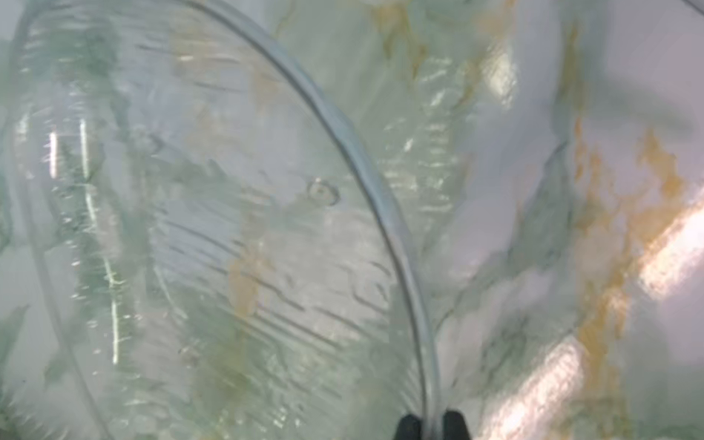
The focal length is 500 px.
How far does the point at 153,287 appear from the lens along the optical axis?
158mm

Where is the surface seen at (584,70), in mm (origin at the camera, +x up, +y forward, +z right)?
(29, 97, 49)

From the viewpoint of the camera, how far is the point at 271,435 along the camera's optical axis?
0.163 metres

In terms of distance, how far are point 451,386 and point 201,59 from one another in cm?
10.2

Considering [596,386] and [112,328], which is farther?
[112,328]

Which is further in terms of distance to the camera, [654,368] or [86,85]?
[86,85]

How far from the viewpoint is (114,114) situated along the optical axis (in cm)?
14.1

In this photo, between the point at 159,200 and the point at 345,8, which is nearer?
the point at 345,8

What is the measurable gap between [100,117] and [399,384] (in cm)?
10.6

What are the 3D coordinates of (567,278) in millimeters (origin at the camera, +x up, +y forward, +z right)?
(-13, 114, 52)

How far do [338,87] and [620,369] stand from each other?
0.093 meters

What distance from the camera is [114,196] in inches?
5.96

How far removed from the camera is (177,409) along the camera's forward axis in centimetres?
17.4

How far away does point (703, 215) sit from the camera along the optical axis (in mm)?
99

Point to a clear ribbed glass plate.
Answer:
[210, 227]

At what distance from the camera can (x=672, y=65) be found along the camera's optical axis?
9.1 centimetres

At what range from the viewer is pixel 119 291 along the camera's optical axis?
16.4 centimetres
